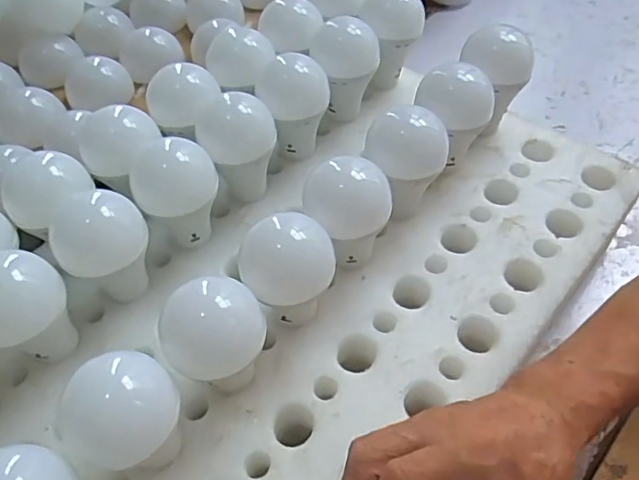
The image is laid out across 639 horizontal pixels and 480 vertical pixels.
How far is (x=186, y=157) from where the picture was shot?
1.467 ft

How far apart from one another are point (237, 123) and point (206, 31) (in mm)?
216

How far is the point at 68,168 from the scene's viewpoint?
45.2 cm

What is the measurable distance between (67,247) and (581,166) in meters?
0.445

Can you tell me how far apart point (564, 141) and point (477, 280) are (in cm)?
18.9

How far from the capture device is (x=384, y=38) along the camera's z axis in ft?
1.869

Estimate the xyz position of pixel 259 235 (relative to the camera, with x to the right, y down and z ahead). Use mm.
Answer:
(-42, -3, 398)

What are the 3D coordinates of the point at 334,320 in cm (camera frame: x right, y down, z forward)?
(1.2, 6.3, 45.3)

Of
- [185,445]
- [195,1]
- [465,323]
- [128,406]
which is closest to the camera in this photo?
[128,406]

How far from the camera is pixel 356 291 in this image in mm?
467

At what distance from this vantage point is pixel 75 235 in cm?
40.6

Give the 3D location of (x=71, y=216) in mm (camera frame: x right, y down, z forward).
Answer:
(-175, -17, 410)

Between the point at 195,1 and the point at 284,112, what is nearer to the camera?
the point at 284,112

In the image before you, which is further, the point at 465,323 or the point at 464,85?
the point at 464,85

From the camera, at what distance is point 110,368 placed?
1.101 feet

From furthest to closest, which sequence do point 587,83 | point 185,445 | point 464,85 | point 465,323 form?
point 587,83 → point 464,85 → point 465,323 → point 185,445

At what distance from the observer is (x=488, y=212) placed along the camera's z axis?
51.3 centimetres

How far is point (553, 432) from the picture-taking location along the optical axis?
31.3 cm

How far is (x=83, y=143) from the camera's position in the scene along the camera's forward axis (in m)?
0.471

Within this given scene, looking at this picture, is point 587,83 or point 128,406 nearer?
point 128,406

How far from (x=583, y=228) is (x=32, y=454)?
441 mm

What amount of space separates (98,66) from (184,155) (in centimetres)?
21.6

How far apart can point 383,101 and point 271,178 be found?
0.159 metres
